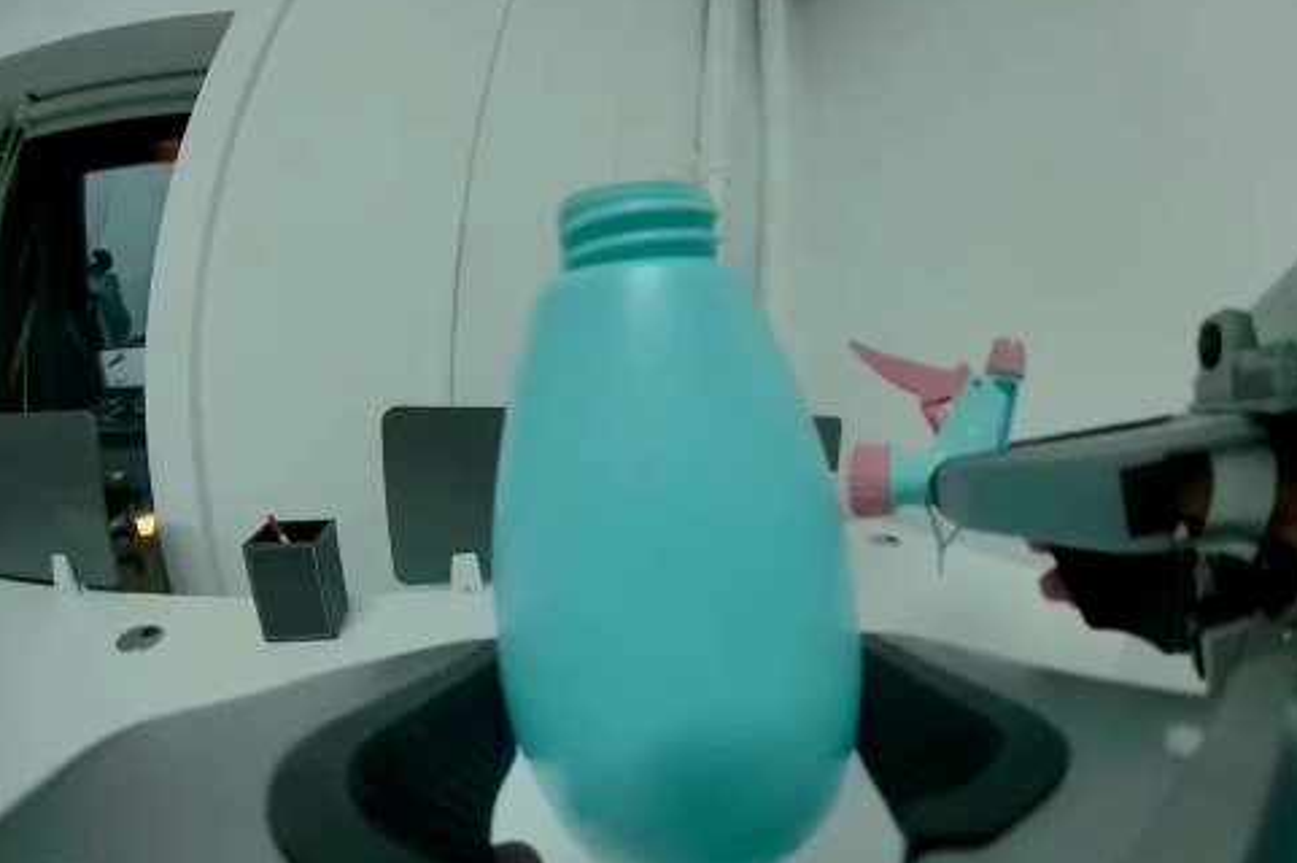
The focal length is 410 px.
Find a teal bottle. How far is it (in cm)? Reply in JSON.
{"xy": [670, 551], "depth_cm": 5.2}
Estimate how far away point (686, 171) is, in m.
0.862
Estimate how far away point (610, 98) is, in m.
0.735
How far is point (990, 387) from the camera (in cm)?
13.4
